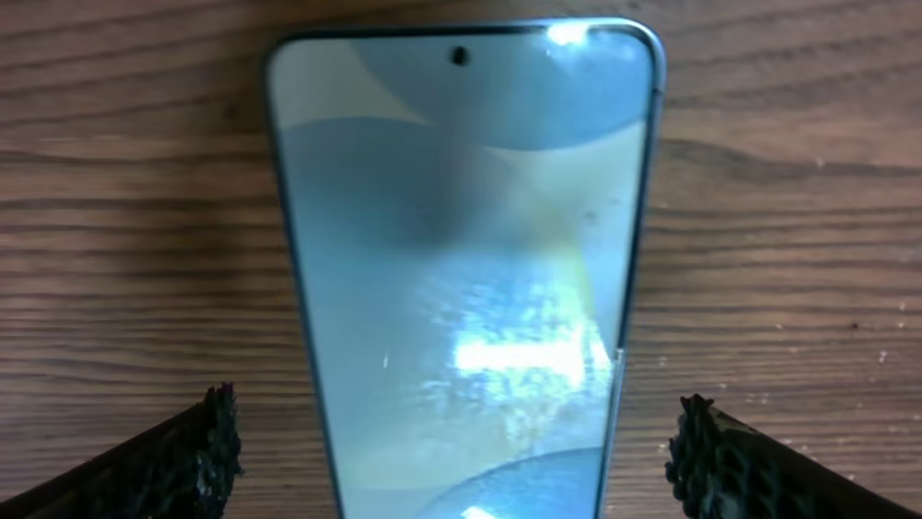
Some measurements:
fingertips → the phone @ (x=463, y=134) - 6 centimetres
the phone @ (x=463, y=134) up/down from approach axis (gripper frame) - up: 5 centimetres
